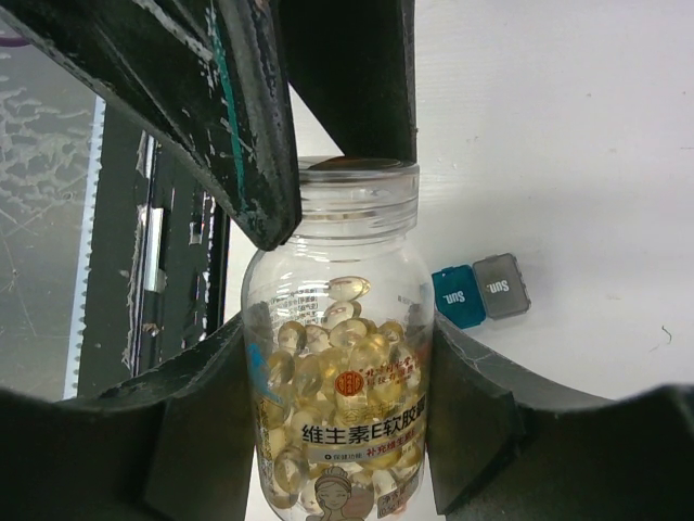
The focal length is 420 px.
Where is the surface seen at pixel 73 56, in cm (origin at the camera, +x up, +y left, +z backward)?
(4.1, 5.5, -8.4)

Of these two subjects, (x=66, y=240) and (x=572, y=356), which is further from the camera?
(x=66, y=240)

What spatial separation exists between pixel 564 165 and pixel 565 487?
283 millimetres

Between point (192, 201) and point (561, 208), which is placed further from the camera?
point (192, 201)

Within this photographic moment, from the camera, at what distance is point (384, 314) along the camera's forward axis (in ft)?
0.33

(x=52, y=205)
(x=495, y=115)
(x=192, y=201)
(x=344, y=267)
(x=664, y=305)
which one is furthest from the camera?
(x=52, y=205)

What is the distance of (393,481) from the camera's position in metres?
0.11

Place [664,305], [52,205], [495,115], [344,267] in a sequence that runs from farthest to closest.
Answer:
[52,205] → [495,115] → [664,305] → [344,267]

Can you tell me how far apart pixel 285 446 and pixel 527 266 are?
0.769 feet

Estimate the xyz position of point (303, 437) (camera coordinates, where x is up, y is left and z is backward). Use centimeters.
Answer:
(-4.1, 1.0, -9.9)

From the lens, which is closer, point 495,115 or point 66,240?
point 495,115

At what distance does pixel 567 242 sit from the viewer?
0.28m

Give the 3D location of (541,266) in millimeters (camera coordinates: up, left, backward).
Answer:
(-3, -132, -285)

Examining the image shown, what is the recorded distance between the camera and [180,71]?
0.268 ft

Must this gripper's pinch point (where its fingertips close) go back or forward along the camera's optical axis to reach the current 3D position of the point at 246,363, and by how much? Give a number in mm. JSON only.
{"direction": "back", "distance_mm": 39}

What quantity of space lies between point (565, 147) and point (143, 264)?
33.5cm

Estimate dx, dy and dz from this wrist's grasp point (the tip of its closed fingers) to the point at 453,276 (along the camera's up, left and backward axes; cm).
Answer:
(0.8, -7.1, -12.6)

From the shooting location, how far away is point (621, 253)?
27.5cm

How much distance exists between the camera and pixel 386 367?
9.8 cm

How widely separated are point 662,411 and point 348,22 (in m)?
0.09

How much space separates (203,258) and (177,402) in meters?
0.29

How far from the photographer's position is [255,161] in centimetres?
8.3

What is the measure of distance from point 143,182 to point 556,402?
369 millimetres

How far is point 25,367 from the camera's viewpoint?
359 millimetres

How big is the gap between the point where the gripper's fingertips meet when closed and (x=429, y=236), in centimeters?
17.0

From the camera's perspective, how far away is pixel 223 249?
0.34 m

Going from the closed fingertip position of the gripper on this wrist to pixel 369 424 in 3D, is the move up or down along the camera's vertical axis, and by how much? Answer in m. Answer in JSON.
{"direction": "down", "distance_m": 0.021}
